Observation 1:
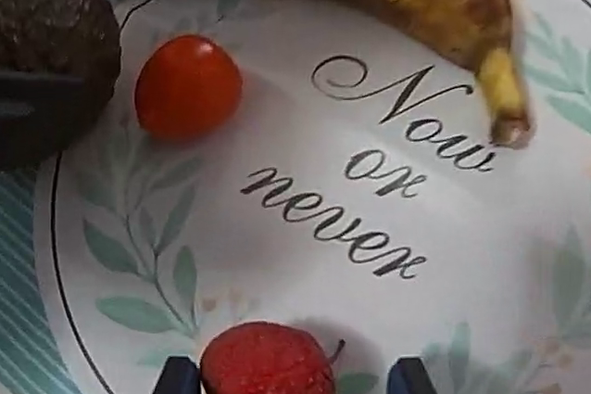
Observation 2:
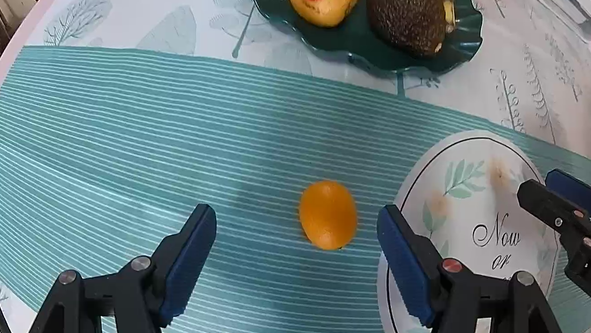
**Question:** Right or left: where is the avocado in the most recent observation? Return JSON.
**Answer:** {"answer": "right"}

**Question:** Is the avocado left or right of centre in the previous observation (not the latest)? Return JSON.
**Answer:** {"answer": "left"}

